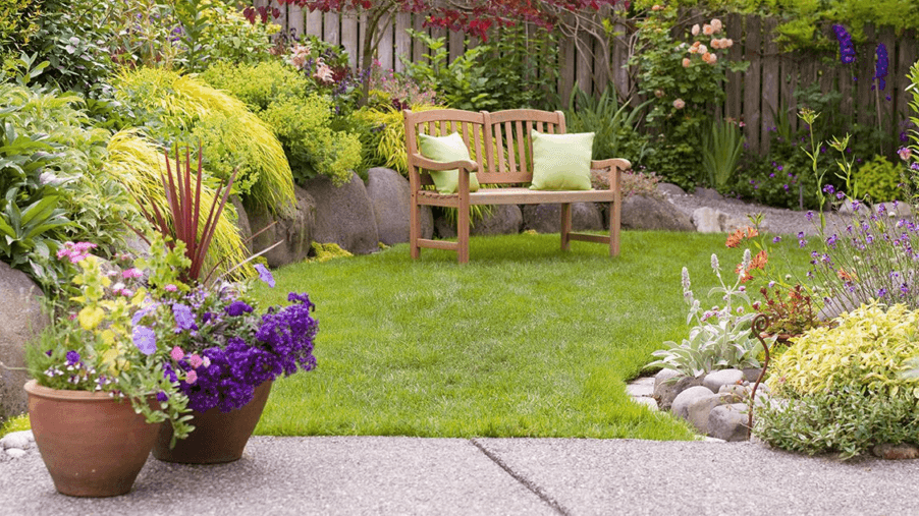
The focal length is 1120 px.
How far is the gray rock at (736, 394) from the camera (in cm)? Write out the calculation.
Endpoints: (718, 393), (750, 392)
Actual size: about 11.0 cm
Size in pixels = sqrt((750 - 718)^2 + (393 - 392)^2) = 32 px
Distance from the camera = focal length * actual size / size in pixels = 1120 * 11.0 / 32 = 385.0 cm
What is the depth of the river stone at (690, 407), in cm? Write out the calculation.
Endpoints: (671, 404), (707, 427)
Actual size: about 14.5 cm
Size in pixels = sqrt((707 - 671)^2 + (427 - 404)^2) = 43 px
Distance from the camera = focal length * actual size / size in pixels = 1120 * 14.5 / 43 = 377.7 cm
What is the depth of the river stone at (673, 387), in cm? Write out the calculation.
Endpoints: (659, 407), (702, 375)
Actual size: about 19.8 cm
Size in pixels = sqrt((702 - 659)^2 + (407 - 375)^2) = 54 px
Distance from the camera = focal length * actual size / size in pixels = 1120 * 19.8 / 54 = 410.7 cm
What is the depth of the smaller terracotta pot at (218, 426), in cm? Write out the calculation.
Endpoints: (151, 452), (265, 404)
Actual size: about 35.1 cm
Size in pixels = sqrt((265 - 151)^2 + (452 - 404)^2) = 124 px
Distance from the camera = focal length * actual size / size in pixels = 1120 * 35.1 / 124 = 317.0 cm
